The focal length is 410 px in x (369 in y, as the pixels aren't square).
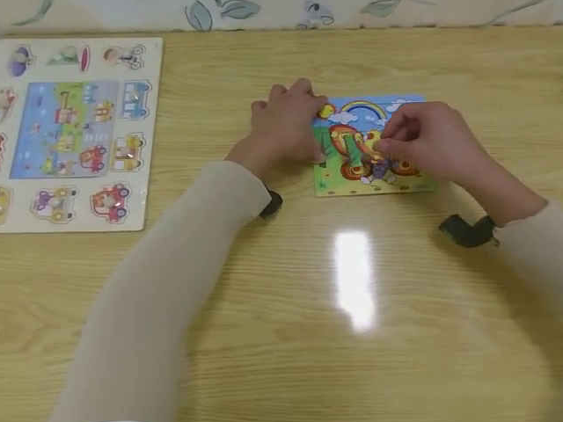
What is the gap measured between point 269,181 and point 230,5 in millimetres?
260

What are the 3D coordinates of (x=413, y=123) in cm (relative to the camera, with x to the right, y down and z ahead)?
(14.0, -10.3, 43.0)

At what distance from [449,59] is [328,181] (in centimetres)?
25.7

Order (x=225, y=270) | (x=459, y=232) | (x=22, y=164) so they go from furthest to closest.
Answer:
1. (x=22, y=164)
2. (x=225, y=270)
3. (x=459, y=232)

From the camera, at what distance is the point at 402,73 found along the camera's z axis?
545 millimetres

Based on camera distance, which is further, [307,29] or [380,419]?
[307,29]

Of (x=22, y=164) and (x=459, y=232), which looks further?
(x=22, y=164)

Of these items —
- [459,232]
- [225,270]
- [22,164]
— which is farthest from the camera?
[22,164]

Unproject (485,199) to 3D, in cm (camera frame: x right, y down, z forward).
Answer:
(19.0, -1.2, 37.0)

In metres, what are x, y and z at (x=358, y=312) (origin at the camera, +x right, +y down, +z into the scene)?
(0.388, 0.565, 2.045)

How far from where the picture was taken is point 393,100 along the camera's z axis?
20.84 inches

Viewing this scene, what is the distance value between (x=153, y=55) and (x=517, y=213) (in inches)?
19.47

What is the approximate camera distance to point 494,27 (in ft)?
1.83

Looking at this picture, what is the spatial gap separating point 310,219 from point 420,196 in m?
0.14

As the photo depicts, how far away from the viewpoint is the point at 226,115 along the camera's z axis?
0.55 meters

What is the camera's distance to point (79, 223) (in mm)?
503

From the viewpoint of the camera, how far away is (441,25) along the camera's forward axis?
1.843 feet

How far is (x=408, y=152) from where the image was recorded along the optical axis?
409mm

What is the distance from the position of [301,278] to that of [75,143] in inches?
13.26

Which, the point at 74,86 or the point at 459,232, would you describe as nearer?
the point at 459,232

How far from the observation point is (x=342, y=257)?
2.23 metres

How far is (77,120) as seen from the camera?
21.50 inches

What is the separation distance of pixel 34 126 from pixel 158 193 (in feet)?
0.62
